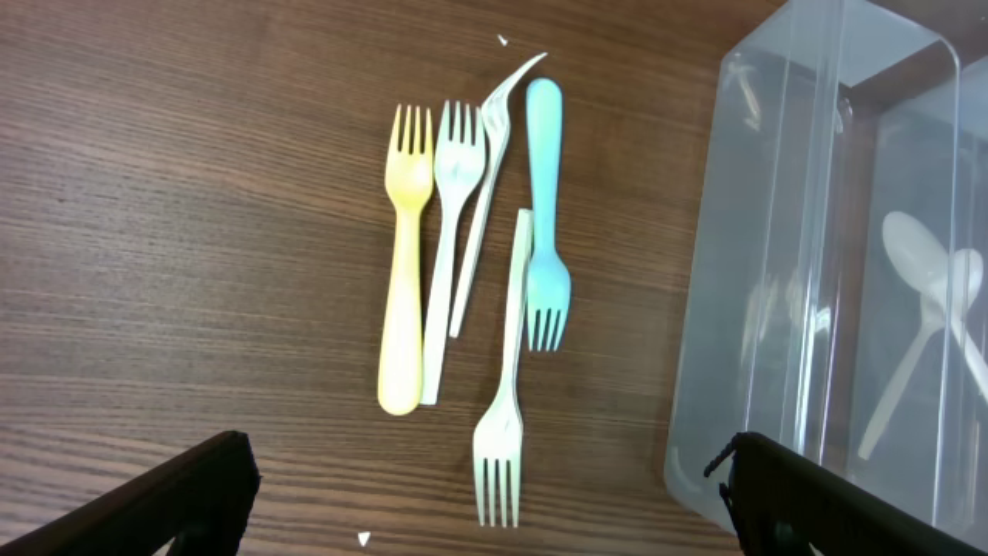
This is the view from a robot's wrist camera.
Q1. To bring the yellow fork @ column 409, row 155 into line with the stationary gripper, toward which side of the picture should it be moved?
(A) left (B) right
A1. B

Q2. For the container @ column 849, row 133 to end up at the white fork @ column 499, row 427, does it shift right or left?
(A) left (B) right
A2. A

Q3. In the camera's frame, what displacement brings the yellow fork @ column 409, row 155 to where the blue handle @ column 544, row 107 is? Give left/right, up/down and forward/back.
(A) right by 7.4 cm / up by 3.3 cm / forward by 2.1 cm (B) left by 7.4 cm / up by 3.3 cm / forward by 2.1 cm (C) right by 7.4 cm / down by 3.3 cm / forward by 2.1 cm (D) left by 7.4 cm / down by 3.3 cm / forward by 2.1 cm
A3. A

